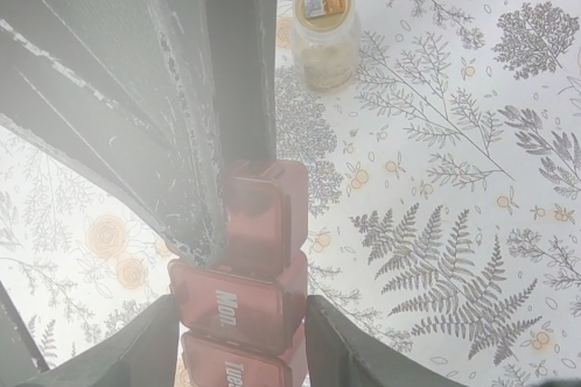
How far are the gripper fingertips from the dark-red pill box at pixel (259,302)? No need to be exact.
2 centimeters.
